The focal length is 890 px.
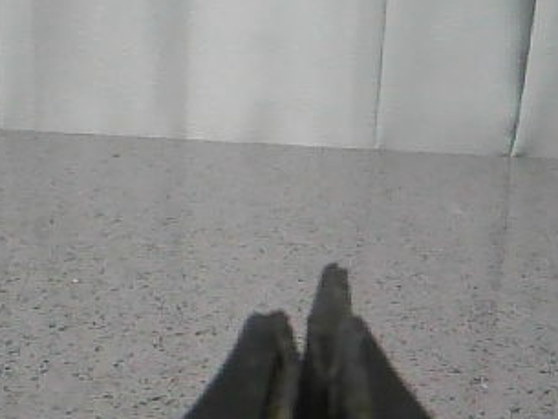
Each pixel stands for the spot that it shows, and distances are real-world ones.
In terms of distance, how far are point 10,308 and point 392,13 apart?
1.359 ft

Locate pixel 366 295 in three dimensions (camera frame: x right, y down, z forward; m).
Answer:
(0.045, 0.044, 0.455)

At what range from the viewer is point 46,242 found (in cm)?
51.1

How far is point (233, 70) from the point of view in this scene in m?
0.740

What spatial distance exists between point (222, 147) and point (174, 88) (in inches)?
2.49

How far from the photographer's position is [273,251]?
1.686ft

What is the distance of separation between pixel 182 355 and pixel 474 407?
12.3 cm

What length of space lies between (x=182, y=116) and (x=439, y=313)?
377 millimetres

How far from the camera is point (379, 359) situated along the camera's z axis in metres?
0.107

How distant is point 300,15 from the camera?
72.2 cm

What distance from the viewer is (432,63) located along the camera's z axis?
0.728 meters

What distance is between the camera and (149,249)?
509 millimetres

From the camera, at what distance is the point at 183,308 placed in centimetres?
43.2

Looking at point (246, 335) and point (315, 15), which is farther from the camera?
point (315, 15)

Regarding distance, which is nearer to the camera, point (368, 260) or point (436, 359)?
point (436, 359)

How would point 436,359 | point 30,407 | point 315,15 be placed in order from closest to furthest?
point 30,407
point 436,359
point 315,15

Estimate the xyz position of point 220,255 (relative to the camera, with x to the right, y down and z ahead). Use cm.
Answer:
(-3.3, 2.5, 50.4)

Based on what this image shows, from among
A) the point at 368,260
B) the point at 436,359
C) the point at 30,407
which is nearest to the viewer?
the point at 30,407

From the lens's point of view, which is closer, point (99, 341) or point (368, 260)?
point (99, 341)

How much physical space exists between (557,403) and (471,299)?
0.105 meters

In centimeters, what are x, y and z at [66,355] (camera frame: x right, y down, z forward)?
(-8.9, 6.1, 38.3)

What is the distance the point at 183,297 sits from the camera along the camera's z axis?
446 mm
